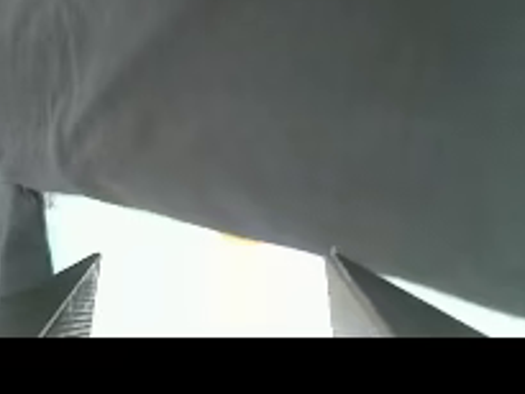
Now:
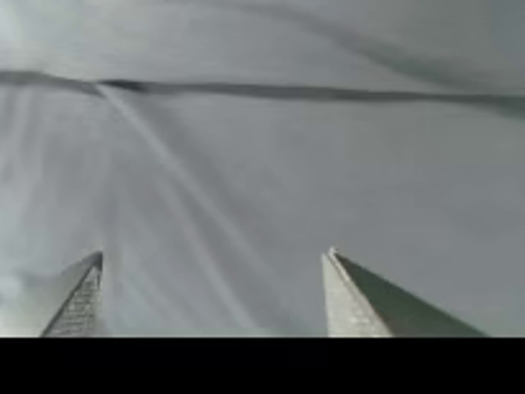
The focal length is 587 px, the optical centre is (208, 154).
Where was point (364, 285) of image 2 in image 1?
on the gripper
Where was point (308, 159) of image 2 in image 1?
[288, 39]
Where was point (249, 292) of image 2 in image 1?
[253, 206]
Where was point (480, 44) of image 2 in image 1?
out of view
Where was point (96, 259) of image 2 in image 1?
on the gripper
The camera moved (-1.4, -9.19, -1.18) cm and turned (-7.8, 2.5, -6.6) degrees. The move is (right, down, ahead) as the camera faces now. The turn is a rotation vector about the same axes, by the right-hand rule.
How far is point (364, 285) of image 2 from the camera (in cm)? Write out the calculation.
Match in image 1: it moves with the camera, so can't triangulate
Estimated depth ≈ 16.5 cm
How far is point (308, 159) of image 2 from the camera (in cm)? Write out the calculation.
Match in image 1: (288, 39)
Lens distortion: small
Without the rotation = (288, 39) rotated by (7.8, -2.5, 6.6) degrees = (282, -37)
Shift in y = -37 - 159 = -196 px
Pixels from centre = -37 - 154 = -191 px
Depth = (focal length × move down - pixels from centre × move ahead) / shift = (587 × (-9.19) - (-191) × (-1.18)) / (-196) = (-5394.53 - 225.38) / (-196) = -5619.91 / (-196) = 28.7 cm
